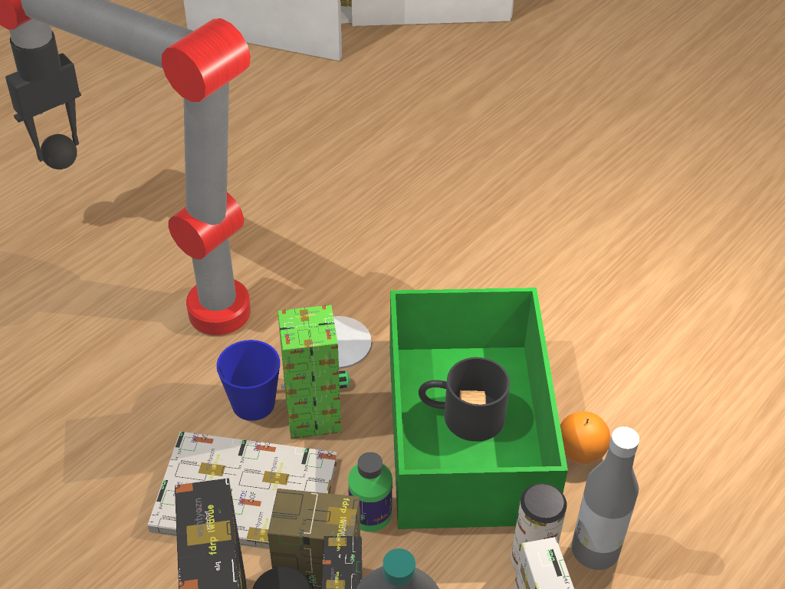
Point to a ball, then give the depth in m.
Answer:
(58,151), 1.652 m

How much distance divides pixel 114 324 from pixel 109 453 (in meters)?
0.232

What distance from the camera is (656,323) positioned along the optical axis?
165.6cm

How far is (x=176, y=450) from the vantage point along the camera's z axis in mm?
1471

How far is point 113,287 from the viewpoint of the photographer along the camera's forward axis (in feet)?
5.559

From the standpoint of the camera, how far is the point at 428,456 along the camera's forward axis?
4.870 ft

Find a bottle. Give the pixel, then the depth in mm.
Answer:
(372, 491), 1350 mm

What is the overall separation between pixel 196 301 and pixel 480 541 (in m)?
0.542

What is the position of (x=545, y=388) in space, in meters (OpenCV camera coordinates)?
(0.196, 0.120, 1.440)

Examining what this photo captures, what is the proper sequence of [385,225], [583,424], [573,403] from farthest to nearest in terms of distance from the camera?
[385,225]
[573,403]
[583,424]

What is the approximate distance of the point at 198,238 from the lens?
1.487 meters

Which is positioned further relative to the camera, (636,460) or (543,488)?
(636,460)

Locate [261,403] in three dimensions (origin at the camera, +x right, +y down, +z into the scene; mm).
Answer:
(-175, 144, 1493)

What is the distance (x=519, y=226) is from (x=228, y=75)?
65.1 cm

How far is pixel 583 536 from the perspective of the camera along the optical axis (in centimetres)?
134.3

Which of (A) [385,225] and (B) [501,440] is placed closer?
(B) [501,440]

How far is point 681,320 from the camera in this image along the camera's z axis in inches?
65.34

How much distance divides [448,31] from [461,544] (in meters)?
1.130

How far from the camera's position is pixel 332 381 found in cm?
143.1
